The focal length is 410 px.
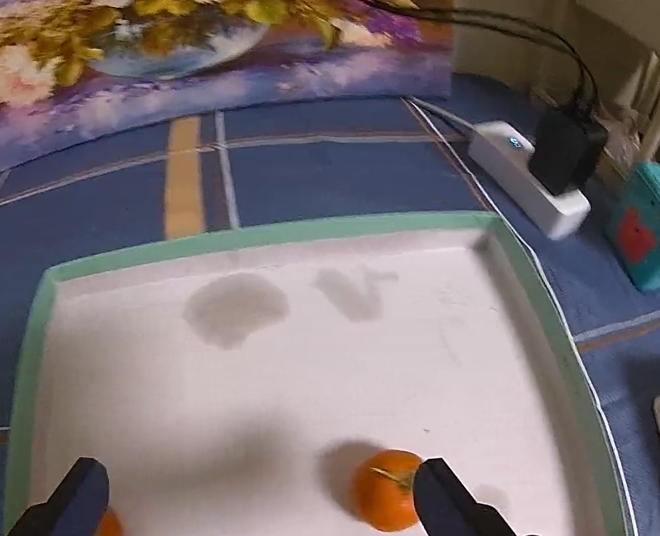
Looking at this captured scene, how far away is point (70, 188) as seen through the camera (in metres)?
0.296

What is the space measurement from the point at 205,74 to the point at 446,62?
0.825 feet

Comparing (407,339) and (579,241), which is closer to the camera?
(407,339)

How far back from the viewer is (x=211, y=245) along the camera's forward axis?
0.750 feet

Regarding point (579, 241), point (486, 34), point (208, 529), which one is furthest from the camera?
point (486, 34)

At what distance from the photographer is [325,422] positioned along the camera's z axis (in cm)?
18.7

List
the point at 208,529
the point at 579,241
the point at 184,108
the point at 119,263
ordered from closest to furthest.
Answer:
the point at 208,529 < the point at 119,263 < the point at 579,241 < the point at 184,108

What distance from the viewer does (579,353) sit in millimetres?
228

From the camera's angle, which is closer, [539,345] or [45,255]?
[539,345]

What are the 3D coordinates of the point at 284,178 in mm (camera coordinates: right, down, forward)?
(-32, -68, 301)

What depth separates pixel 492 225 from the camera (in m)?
0.258

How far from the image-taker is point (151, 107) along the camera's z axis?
0.353 m

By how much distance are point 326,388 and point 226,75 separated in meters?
0.310

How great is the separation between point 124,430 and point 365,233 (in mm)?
177

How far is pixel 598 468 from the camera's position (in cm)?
16.0

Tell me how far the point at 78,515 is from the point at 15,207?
1.081 feet

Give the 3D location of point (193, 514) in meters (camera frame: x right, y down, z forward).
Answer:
(-0.059, 0.110, 0.151)

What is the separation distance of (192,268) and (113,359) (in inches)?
2.82

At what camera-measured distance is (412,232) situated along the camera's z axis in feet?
0.831

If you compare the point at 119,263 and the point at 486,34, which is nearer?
the point at 119,263

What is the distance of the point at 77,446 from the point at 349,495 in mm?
141

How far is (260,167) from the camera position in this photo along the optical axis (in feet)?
1.009

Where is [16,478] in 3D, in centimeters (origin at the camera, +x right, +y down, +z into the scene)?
(-14.6, 9.4, 12.9)
